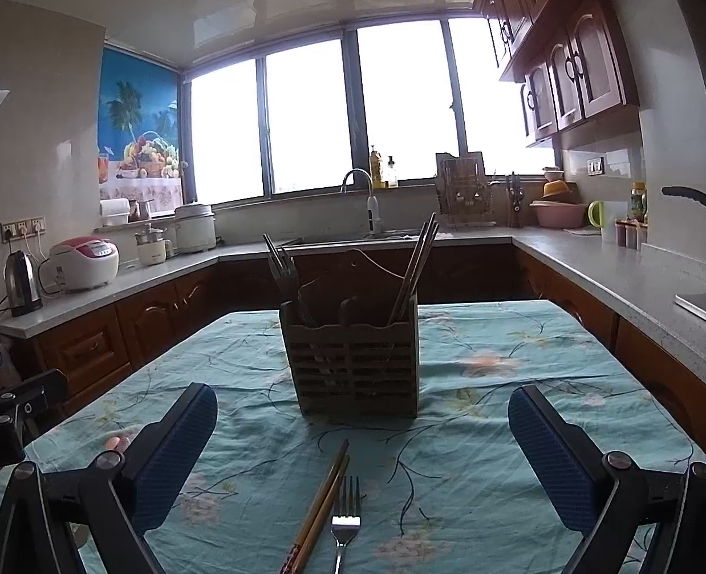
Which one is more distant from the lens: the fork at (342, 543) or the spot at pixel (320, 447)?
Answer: The spot at pixel (320, 447) is the farther one.
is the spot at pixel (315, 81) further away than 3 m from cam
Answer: No
